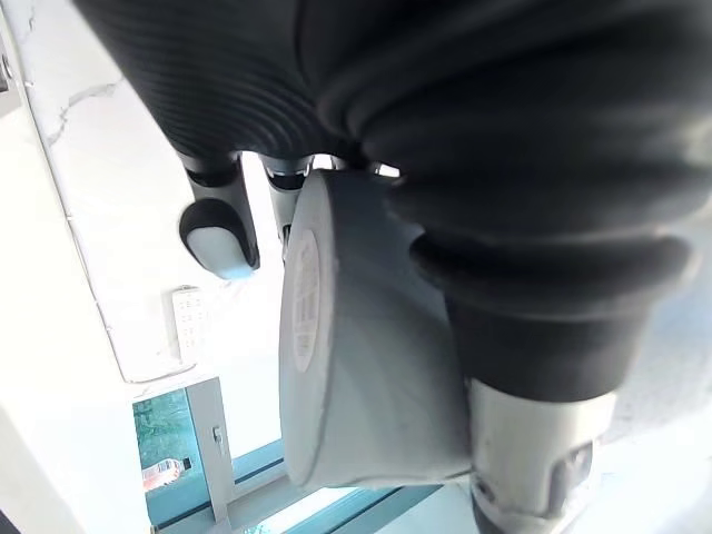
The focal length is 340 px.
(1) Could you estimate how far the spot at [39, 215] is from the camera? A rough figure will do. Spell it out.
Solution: Four hundred twenty-three millimetres.
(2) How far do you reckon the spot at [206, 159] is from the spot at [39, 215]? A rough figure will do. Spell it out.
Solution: Four hundred ninety-seven millimetres.
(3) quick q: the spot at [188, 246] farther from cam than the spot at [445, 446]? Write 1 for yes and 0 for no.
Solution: 1
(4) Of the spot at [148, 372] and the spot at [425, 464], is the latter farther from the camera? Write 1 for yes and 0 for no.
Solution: 0
